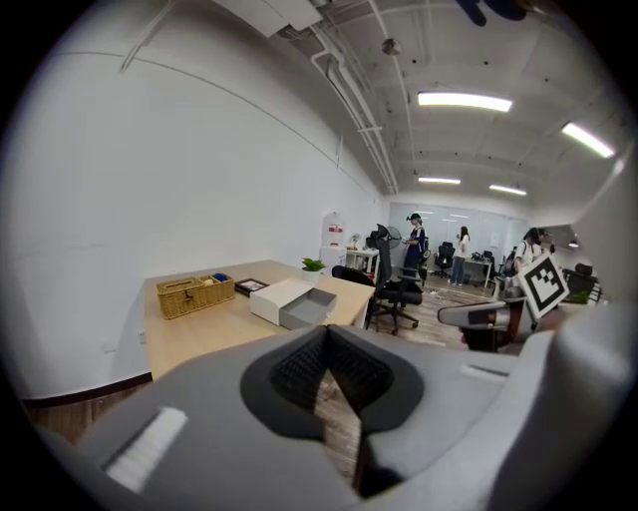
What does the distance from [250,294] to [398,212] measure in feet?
17.692

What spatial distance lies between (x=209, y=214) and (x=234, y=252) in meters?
0.350

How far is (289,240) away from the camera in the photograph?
5.287 ft

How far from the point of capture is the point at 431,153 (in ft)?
10.655

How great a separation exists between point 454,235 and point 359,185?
336.2cm

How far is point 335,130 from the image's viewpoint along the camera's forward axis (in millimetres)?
1949

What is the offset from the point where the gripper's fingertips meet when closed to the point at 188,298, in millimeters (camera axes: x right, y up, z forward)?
(-480, -102, 318)

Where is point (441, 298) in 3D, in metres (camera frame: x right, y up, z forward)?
(2.358, -0.838, 2.395)

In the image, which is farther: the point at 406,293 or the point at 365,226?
the point at 365,226

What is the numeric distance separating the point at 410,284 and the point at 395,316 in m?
0.453

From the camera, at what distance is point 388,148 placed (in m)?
3.092

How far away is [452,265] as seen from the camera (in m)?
3.575

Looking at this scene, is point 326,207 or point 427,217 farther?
point 427,217

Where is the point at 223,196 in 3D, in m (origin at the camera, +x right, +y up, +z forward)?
(-0.702, 0.438, 0.942)

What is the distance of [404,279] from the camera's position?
142.5 cm

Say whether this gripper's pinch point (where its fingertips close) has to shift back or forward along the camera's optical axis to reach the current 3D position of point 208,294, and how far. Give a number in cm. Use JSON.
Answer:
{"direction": "forward", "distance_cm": 38.8}

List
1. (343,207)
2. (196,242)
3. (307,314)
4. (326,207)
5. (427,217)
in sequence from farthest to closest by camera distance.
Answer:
(427,217) > (343,207) > (326,207) > (196,242) > (307,314)

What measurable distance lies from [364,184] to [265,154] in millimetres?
2705

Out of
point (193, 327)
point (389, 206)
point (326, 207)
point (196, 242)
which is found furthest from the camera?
point (389, 206)

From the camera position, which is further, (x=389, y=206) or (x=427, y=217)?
(x=389, y=206)

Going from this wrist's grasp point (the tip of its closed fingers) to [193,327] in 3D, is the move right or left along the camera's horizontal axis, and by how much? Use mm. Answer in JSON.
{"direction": "left", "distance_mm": 407}

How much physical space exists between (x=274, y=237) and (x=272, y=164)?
69.7 centimetres

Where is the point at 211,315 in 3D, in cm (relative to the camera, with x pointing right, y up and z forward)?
(-38.9, -21.6, 44.9)

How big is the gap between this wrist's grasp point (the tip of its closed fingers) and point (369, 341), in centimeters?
3.7

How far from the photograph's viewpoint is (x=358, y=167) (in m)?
2.830

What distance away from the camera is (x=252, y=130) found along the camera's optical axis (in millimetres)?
975

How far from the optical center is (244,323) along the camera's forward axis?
1.471 ft
